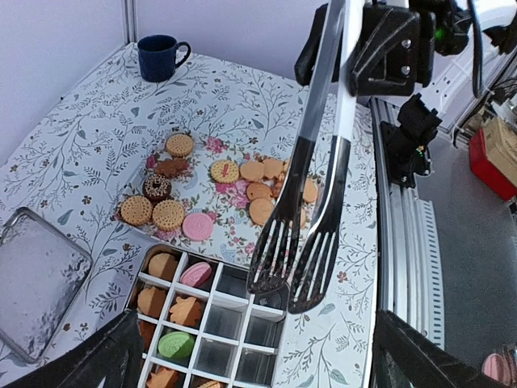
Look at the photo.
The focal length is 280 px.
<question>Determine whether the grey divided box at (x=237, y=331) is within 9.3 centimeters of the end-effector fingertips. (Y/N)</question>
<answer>N</answer>
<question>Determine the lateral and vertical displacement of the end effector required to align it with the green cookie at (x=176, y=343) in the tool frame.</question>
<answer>8.9 centimeters to the left and 18.0 centimeters down</answer>
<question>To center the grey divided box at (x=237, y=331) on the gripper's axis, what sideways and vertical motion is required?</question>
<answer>2.2 centimeters to the left and 18.3 centimeters down</answer>
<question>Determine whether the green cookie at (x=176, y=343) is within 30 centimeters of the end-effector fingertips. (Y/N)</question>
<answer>Y</answer>
